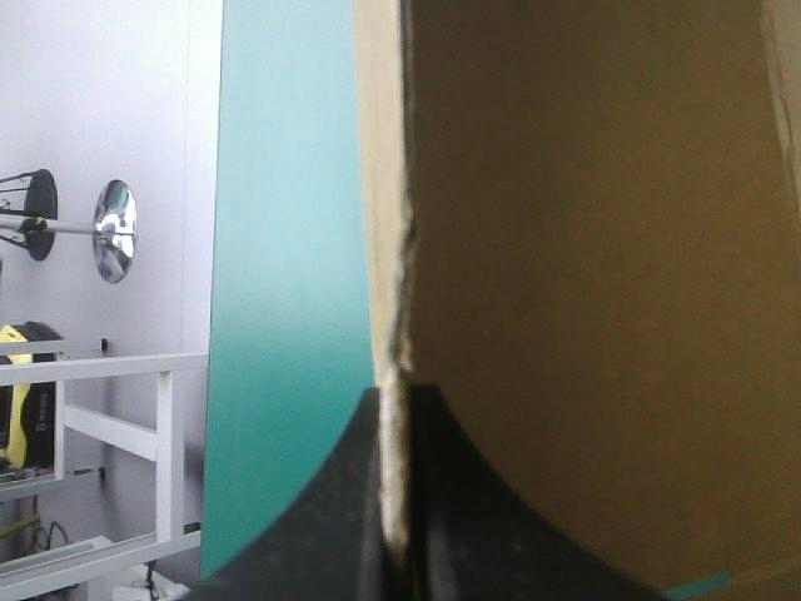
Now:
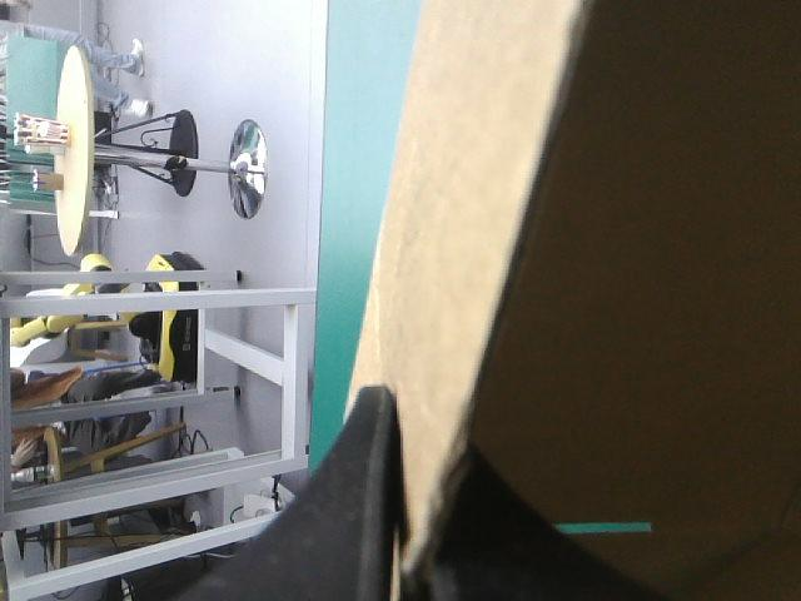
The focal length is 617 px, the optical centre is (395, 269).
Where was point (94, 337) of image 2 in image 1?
out of view
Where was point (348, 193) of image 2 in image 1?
[241, 246]
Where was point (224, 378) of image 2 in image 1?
[87, 460]
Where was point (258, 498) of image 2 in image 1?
[129, 591]
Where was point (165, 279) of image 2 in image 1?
[17, 352]
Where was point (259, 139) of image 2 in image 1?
[128, 199]
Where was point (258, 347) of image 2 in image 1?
[127, 421]
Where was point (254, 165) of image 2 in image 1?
[122, 227]
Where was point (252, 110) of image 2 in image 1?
[120, 170]
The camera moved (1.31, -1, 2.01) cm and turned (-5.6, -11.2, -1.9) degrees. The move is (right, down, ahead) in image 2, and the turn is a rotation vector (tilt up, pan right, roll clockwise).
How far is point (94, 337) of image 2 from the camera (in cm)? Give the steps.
Match in image 1: out of view, so can't triangulate
Depth ≈ 386.7 cm
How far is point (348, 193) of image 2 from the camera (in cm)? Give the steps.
Match in image 1: (241, 246)
Lens distortion: small
Corrected for the turn = (241, 246) rotated by (5.6, 11.2, 1.9) degrees = (366, 184)
Disparity in x = 366 − 348 = 18 px
Pixels from centre = 366 − 395 = -29 px
Depth = (focal length × move right − pixels from centre × move ahead) ÷ disparity = (617 × 1.31 − (-29) × 2.01) ÷ 18 = (808.27 − (-58.29)) ÷ 18 = 866.56 ÷ 18 = 48.1 cm
